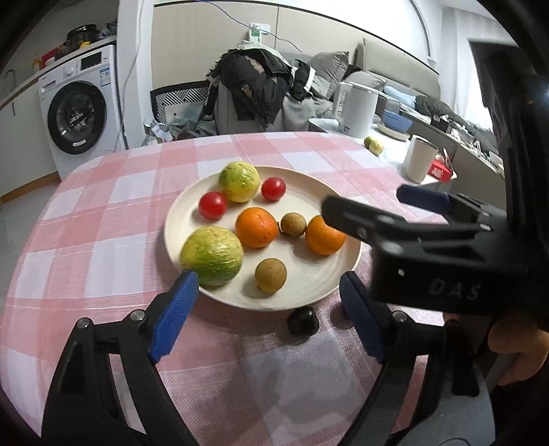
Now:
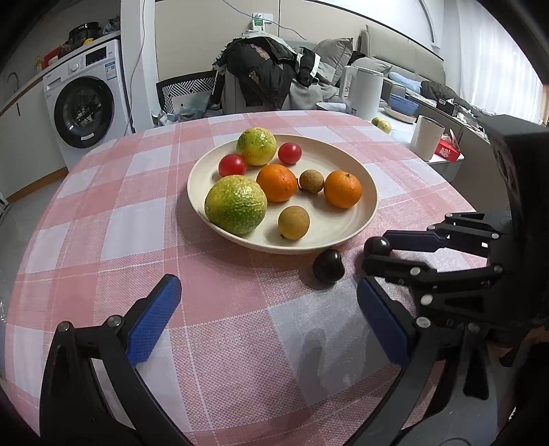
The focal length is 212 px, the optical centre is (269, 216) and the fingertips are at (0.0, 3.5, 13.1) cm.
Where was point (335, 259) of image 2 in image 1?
[310, 316]
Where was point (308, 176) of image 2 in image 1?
[290, 220]
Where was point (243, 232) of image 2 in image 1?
[219, 284]
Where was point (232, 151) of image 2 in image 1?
[214, 185]
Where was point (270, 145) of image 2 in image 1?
[252, 183]
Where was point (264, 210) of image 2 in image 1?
[240, 263]
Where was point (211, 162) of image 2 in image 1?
[191, 198]
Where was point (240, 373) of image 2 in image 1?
[215, 416]
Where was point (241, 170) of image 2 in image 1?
[221, 209]
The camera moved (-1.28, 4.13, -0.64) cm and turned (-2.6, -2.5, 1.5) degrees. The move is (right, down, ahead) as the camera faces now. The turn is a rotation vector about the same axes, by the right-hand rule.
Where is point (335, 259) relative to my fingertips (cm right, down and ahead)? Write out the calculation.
Match in image 1: (310, 316)
Lens distortion: too large to triangulate
Depth by eye ≈ 17.2 cm
Right of the camera ≈ 5.7 cm
Down from the camera ≈ 3.7 cm
From the fingertips = (right, down, depth) − fingertips = (5.7, 3.7, 17.2) − (0.0, 3.5, 13.1) = (5.7, 0.2, 4.1) cm
Is that point where the fingertips would close? no
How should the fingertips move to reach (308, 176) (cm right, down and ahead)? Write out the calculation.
Match in image 1: (290, 220)
Lens distortion: small
With the camera's turn undone = (290, 220) rotated by (2.6, 2.5, -1.5) degrees = (299, 210)
Shift in y = 210 − 176 = 34 px
Pixels from centre = 210 − 216 = -6 px
Depth = (focal length × move down − pixels from centre × move ahead) / shift = (212 × 4.13 − (-6) × (-0.64)) / 34 = (875.56 − 3.84) / 34 = 871.72 / 34 = 25.6 cm
Right of the camera ≈ 4.9 cm
Down from the camera ≈ -4.9 cm
From the fingertips = (right, down, depth) − fingertips = (4.9, -4.9, 25.6) − (0.0, 3.5, 13.1) = (4.9, -8.4, 12.5) cm
Is that point where the fingertips would close? no
